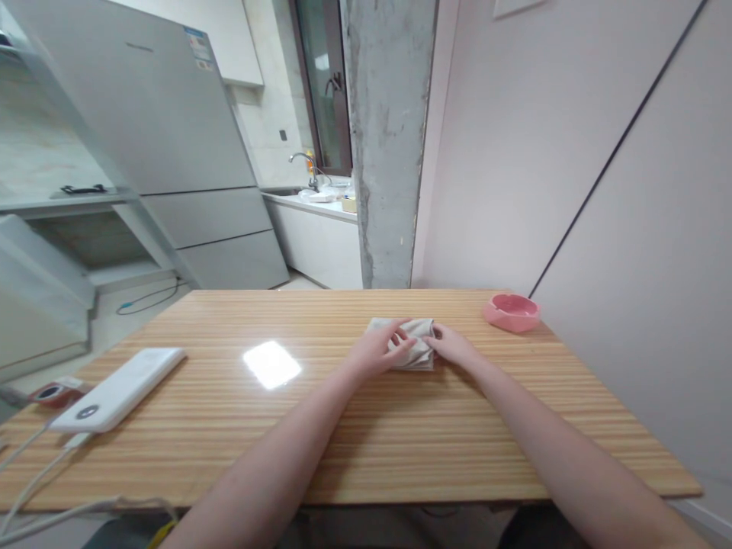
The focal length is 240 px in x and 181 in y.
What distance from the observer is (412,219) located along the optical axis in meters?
0.680

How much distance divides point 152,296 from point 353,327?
210.6cm

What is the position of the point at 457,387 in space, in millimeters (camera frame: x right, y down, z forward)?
(149, 240, 370)

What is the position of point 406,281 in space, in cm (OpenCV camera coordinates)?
(15.4, 3.4, 85.4)

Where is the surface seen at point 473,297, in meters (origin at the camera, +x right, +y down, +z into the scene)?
(0.278, 0.076, 0.578)

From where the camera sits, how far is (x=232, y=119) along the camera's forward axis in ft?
3.893

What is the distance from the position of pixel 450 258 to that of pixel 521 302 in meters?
0.272

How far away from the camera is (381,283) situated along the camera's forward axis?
3.312 ft

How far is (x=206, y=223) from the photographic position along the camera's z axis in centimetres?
133.2

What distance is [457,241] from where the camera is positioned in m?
0.671

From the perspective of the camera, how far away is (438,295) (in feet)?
1.941

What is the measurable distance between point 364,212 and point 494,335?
2.087ft

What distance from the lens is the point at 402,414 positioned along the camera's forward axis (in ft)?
1.094

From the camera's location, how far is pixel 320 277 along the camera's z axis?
71.87 inches

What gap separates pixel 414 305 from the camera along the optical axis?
572 mm

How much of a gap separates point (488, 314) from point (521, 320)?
0.212 ft

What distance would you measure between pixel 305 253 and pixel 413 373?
1.462 metres
